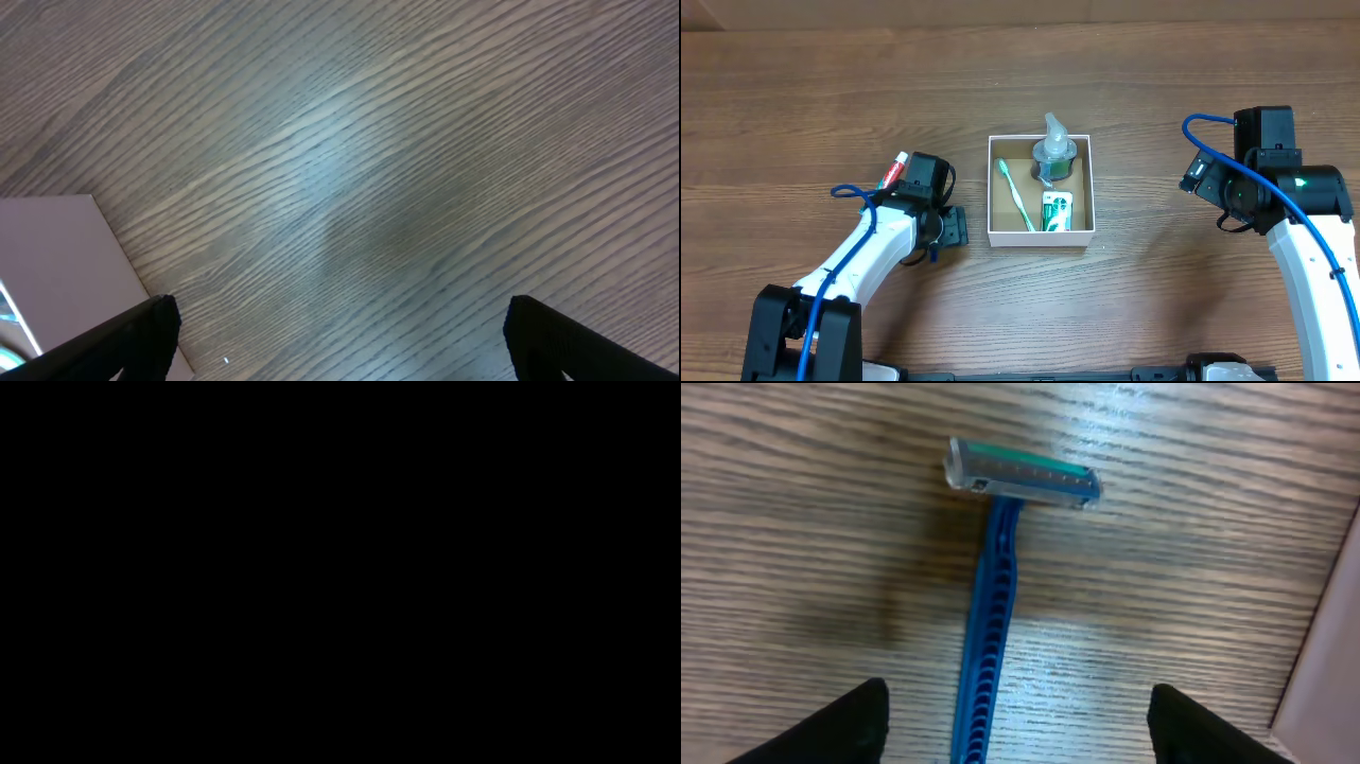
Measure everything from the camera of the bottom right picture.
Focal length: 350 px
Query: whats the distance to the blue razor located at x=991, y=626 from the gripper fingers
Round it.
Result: around 0.02 m
